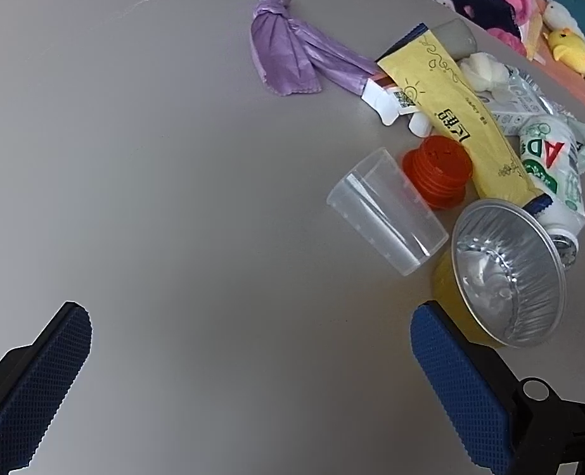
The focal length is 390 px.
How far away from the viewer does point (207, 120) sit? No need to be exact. 0.24 meters.
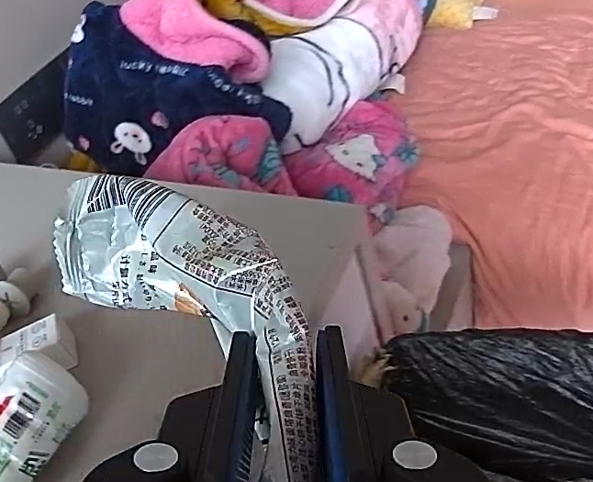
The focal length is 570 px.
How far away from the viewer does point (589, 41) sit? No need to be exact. 0.96 meters.
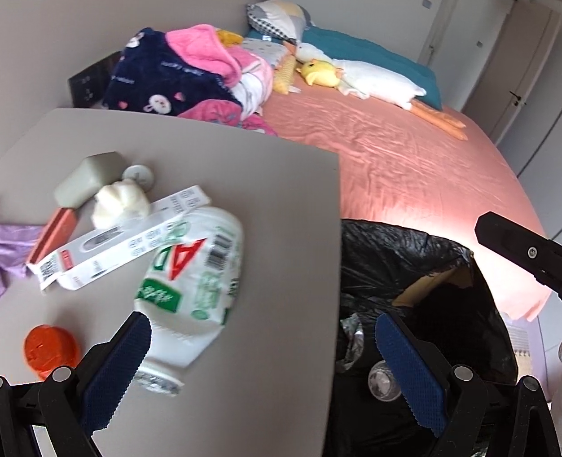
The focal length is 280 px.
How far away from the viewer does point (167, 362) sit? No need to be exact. 0.14 meters.
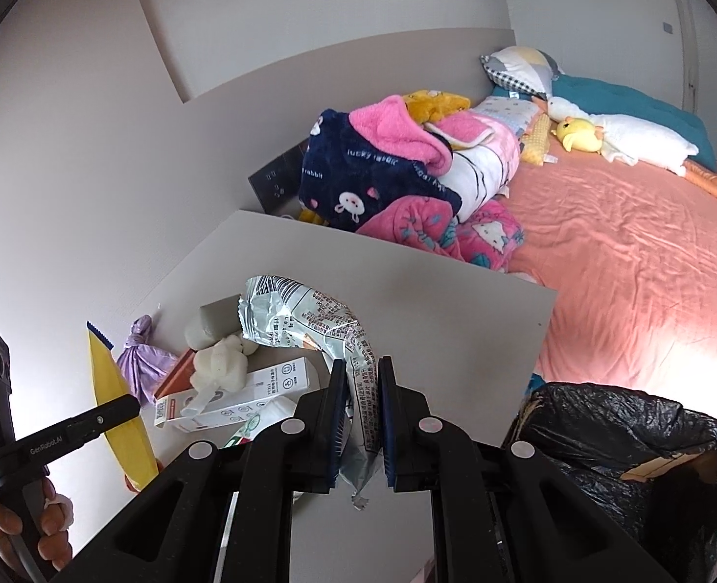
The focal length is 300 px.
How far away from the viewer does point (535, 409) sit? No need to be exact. 0.25 meters.
